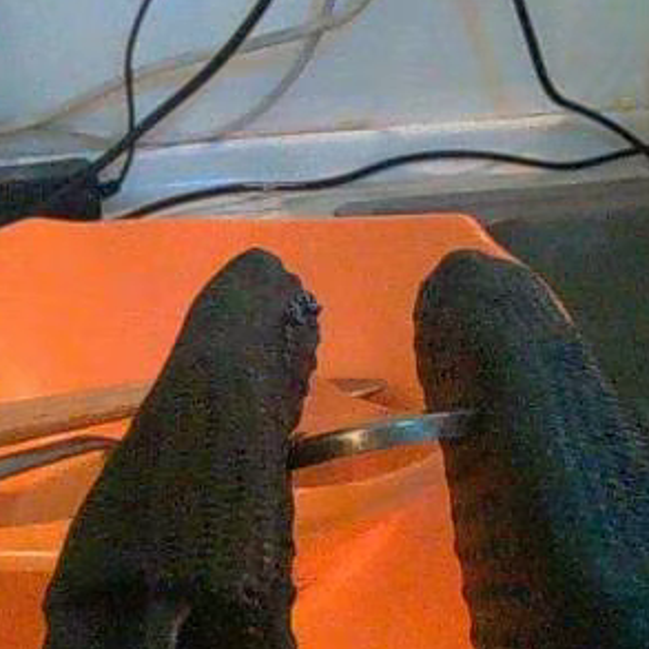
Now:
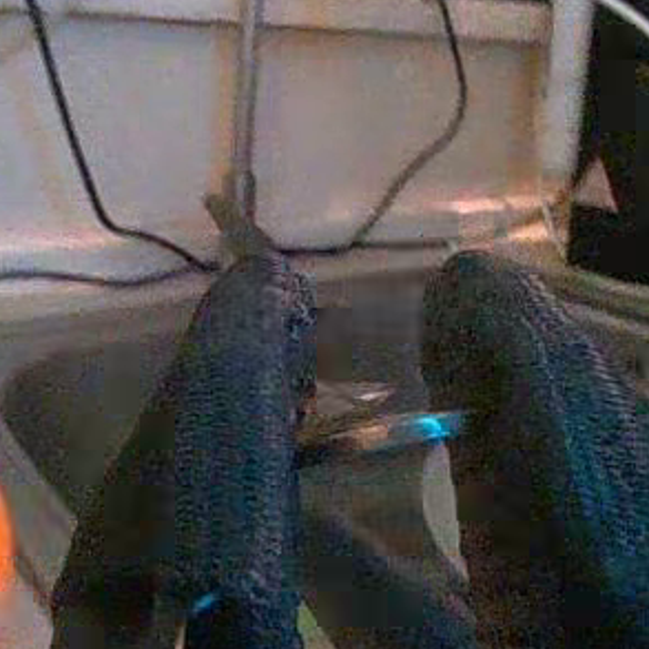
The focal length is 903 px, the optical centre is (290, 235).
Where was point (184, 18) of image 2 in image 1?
out of view
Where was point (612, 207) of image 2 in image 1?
out of view
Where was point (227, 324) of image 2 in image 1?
on the gripper
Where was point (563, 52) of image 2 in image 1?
out of view
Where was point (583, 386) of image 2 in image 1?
on the gripper
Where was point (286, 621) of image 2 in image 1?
on the gripper
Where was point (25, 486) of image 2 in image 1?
hidden
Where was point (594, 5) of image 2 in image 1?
out of view
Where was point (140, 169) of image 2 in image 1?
[583, 42]
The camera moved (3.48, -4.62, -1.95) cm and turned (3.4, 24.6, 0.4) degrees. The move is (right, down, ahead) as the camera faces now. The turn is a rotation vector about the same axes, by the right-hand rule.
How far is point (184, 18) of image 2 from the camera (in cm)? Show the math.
Match in image 1: out of view, so can't triangulate
Estimated depth ~ 65.5 cm
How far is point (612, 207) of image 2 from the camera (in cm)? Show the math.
Match in image 1: out of view, so can't triangulate
Estimated depth ~ 76.0 cm
